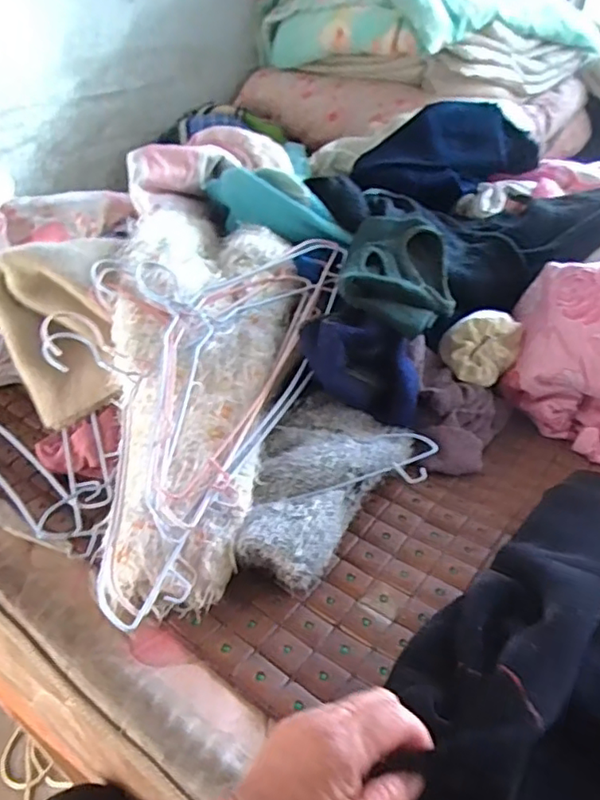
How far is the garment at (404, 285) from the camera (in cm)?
71.8
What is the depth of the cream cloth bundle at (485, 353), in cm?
76.0
